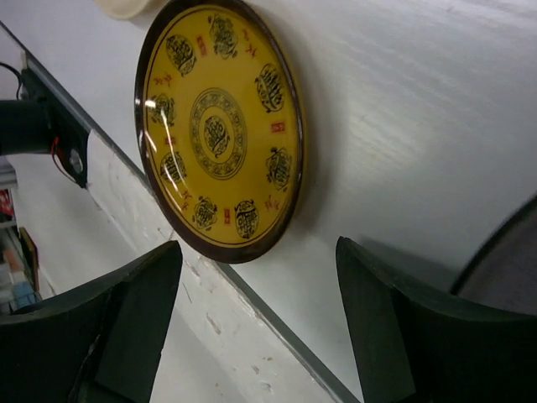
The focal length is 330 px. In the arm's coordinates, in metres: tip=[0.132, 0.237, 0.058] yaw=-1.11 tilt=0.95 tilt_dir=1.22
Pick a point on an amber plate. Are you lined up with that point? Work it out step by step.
Amber plate: pixel (219, 115)
Going straight down, the gripper lands at: (309, 227)
Offset right in the picture: about -0.061 m
Offset up in the picture: about 0.058 m
Picture right, in the arm's axes = (cos(yaw), sin(yaw)) = (cos(-1.11), sin(-1.11)) = (0.445, -0.896)
Picture up, in the arm's axes = (-sin(yaw), cos(yaw)) = (0.896, 0.445)
Move = offset right * picture right + offset up * picture up = -0.061 * (0.445, -0.896) + 0.058 * (0.896, 0.445) = (0.025, 0.080) m
Goal = tip + move = (0.132, 0.237) + (0.025, 0.080) = (0.157, 0.317) m
Distance to move = sqrt(0.025^2 + 0.080^2) = 0.084 m
Lined up (within 0.02 m)? 0.084 >= 0.02, so no
